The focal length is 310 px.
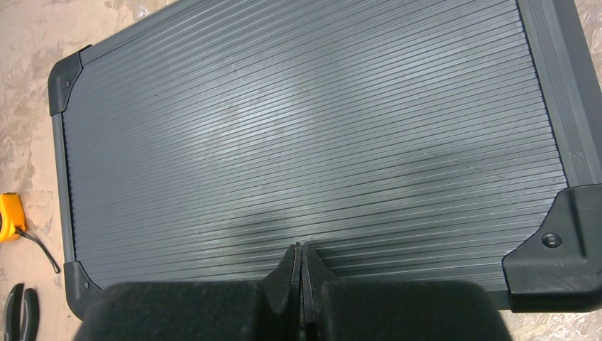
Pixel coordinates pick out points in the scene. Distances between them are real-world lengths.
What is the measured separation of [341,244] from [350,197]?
0.023 m

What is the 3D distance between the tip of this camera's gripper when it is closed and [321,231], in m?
0.014

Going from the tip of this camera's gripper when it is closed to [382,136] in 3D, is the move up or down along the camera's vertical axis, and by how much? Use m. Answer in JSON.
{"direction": "up", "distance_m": 0.054}

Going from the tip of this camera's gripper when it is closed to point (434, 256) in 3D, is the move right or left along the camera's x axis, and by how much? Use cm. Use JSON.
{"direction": "right", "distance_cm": 5.8}

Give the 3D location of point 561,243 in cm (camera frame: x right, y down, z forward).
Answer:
(9.6, 2.6, 11.5)

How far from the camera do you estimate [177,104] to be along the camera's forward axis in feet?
0.624

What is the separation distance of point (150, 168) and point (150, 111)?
0.037m

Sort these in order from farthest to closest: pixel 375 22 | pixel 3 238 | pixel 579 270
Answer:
pixel 3 238 → pixel 375 22 → pixel 579 270

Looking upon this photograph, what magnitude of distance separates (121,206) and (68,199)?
0.055 metres

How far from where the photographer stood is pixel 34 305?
39.0 centimetres

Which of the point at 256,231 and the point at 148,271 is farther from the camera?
the point at 148,271

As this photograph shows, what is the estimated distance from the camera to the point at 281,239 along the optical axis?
15.9cm

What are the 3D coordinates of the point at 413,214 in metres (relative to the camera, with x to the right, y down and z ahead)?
(0.047, 0.018, 0.135)

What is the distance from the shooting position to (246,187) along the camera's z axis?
16.8cm

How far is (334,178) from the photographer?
150mm

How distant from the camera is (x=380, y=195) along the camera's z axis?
142mm

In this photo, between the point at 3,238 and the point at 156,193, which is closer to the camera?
the point at 156,193

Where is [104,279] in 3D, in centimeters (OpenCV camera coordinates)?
(-13.8, 7.1, 20.7)

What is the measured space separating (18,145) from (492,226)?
1.853ft

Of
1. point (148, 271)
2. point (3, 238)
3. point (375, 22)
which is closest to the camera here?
point (375, 22)

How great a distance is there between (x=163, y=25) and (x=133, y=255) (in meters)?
0.150

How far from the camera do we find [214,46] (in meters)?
0.181

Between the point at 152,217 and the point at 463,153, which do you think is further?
the point at 152,217

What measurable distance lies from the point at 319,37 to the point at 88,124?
180 mm

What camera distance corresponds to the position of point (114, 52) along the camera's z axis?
0.213 metres

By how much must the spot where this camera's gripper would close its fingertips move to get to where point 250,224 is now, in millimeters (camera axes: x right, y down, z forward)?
(-28, -9, 21)

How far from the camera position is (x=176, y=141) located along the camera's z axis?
0.189 metres
